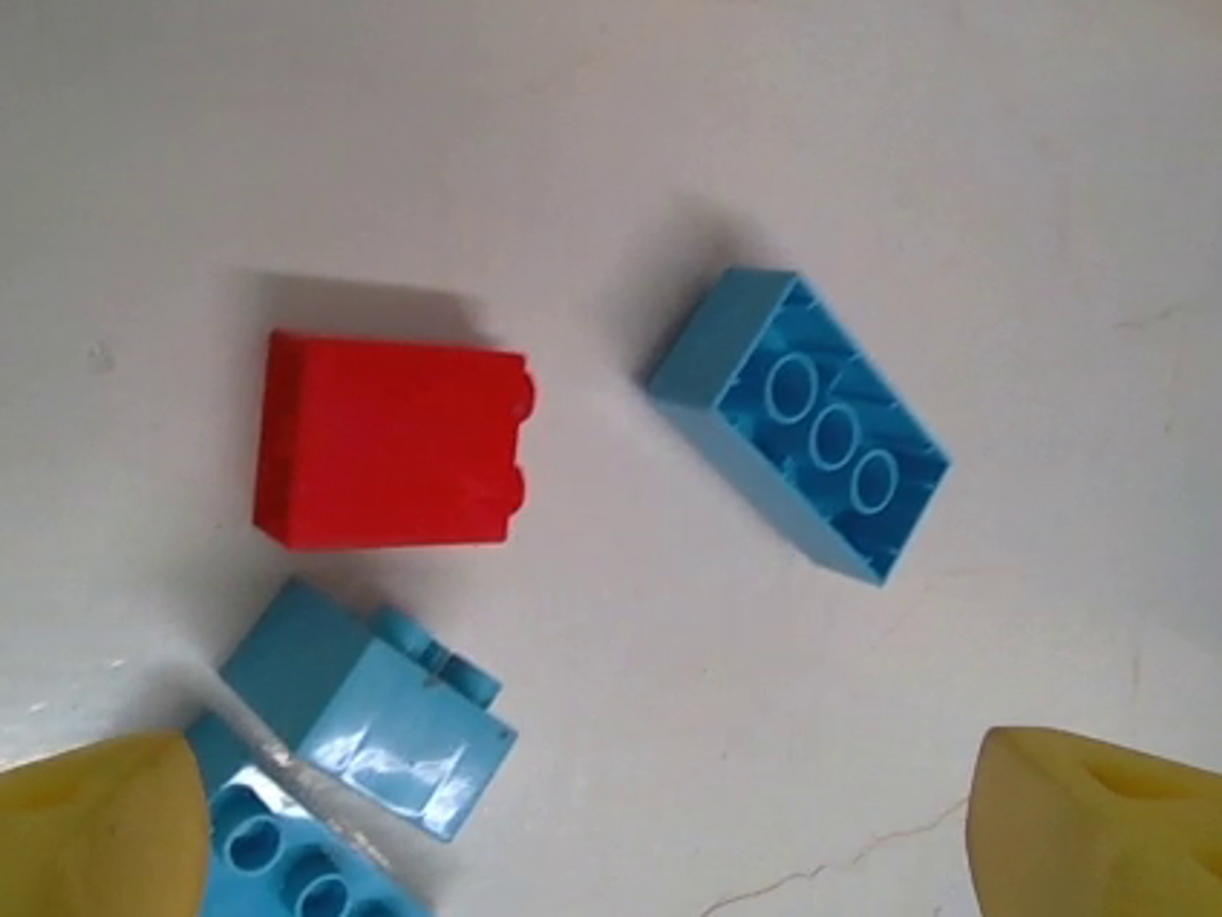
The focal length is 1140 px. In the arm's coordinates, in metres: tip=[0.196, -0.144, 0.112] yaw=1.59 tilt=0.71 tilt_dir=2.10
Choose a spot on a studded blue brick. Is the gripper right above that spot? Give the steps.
Studded blue brick: pixel (768, 384)
Where the gripper would land: (199, 538)
Offset right in the picture: about 0.096 m
Offset up in the picture: about 0.017 m
Picture right, in the arm's axes = (cos(yaw), sin(yaw)) = (cos(1.59), sin(1.59)) = (-0.019, 1.000)
Picture up, in the arm's axes = (-sin(yaw), cos(yaw)) = (-1.000, -0.019)
Move = offset right * picture right + offset up * picture up = 0.096 * (-0.019, 1.000) + 0.017 * (-1.000, -0.019) = (-0.019, 0.096) m
Target = tip + move = (0.196, -0.144) + (-0.019, 0.096) = (0.177, -0.048) m
Length of the move = sqrt((-0.019)^2 + 0.096^2) = 0.098 m
Lined up (within 0.02 m)? 0.098 >= 0.02, so no
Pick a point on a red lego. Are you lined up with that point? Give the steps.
Red lego: pixel (387, 442)
Where the gripper would land: (199, 538)
Offset right in the picture: about 0.024 m
Offset up in the picture: about 0.014 m
Picture right, in the arm's axes = (cos(yaw), sin(yaw)) = (cos(1.59), sin(1.59)) = (-0.019, 1.000)
Picture up, in the arm's axes = (-sin(yaw), cos(yaw)) = (-1.000, -0.019)
Move = offset right * picture right + offset up * picture up = 0.024 * (-0.019, 1.000) + 0.014 * (-1.000, -0.019) = (-0.014, 0.024) m
Target = tip + move = (0.196, -0.144) + (-0.014, 0.024) = (0.182, -0.120) m
Length of the move = sqrt((-0.014)^2 + 0.024^2) = 0.028 m
Lined up (within 0.02 m)? 0.028 >= 0.02, so no
